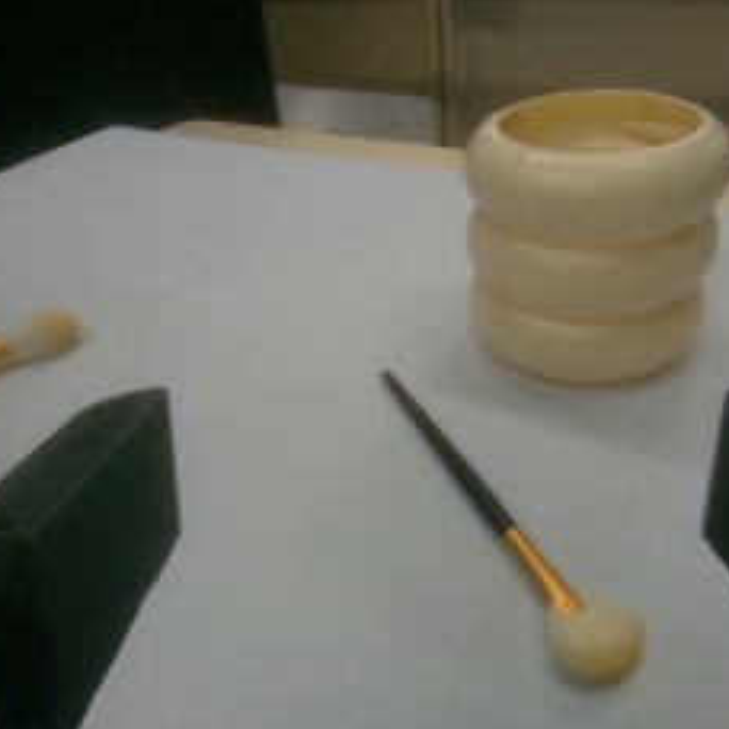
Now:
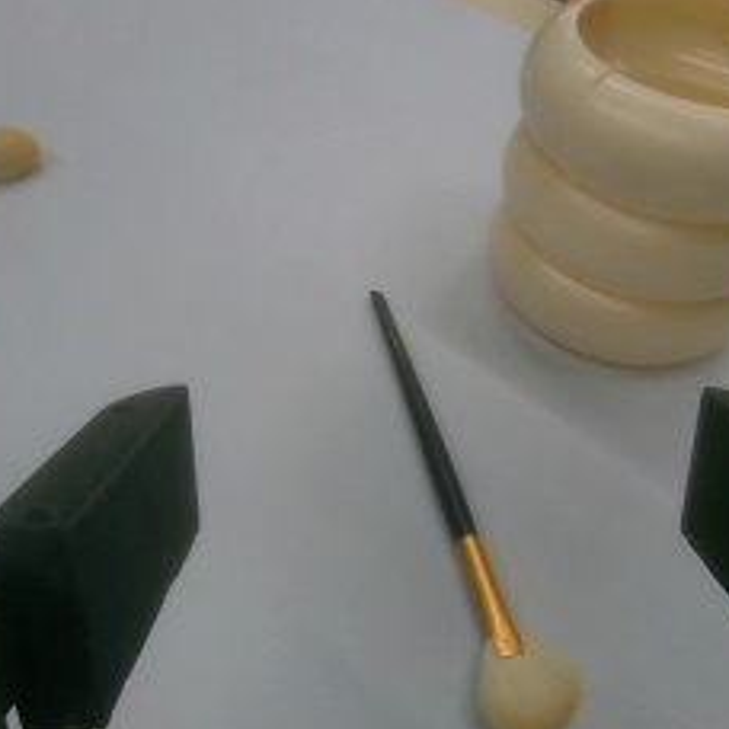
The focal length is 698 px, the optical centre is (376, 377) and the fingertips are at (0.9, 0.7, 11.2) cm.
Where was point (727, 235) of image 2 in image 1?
[655, 249]
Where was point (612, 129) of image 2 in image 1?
[541, 185]
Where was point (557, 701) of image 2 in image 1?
[627, 639]
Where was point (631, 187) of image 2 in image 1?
[569, 225]
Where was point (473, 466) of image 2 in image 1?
[501, 480]
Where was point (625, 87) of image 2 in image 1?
[543, 157]
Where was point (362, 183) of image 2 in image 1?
[354, 300]
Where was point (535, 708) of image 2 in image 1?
[608, 645]
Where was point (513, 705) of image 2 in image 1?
[587, 645]
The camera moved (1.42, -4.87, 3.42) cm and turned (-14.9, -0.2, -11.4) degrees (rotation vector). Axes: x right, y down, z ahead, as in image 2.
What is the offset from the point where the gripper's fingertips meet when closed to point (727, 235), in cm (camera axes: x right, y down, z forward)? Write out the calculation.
In image 1: (655, 249)
Lens distortion: small
Corrected for the turn = (655, 249) rotated by (14.9, 0.2, 11.4) degrees = (719, 114)
Shift in y = 114 - 235 = -121 px
Pixels from centre = 114 - 377 = -263 px
Depth = (focal length * move down - pixels from centre * move ahead) / shift = (698 * (-4.87) - (-263) * 3.42) / (-121) = (-3399.26 - (-899.46)) / (-121) = -2499.8 / (-121) = 20.7 cm
Right of the camera = (x - centre x) * depth / focal length = (727 - 376) * 20.7 / 698 = 10.4 cm
Down from the camera = (y - centre y) * depth / focal length = (235 - 377) * 20.7 / 698 = -4.2 cm
Offset = (right, down, depth) - fingertips = (10.4, -4.2, 20.7) - (0.9, 0.7, 11.2) = (9.5, -4.9, 9.5) cm
Between the fingers? no
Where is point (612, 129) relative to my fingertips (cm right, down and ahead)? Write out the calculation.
In image 1: (541, 185)
Lens distortion: small
Corrected for the turn = (541, 185) rotated by (14.9, 0.2, 11.4) degrees = (620, 14)
Shift in y = 14 - 129 = -115 px
Pixels from centre = 14 - 377 = -363 px
Depth = (focal length * move down - pixels from centre * move ahead) / shift = (698 * (-4.87) - (-363) * 3.42) / (-115) = (-3399.26 - (-1241.46)) / (-115) = -2157.8 / (-115) = 18.8 cm
Right of the camera = (x - centre x) * depth / focal length = (612 - 376) * 18.8 / 698 = 6.4 cm
Down from the camera = (y - centre y) * depth / focal length = (129 - 377) * 18.8 / 698 = -6.7 cm
Offset = (right, down, depth) - fingertips = (6.4, -6.7, 18.8) - (0.9, 0.7, 11.2) = (5.5, -7.4, 7.6) cm
Between the fingers? no
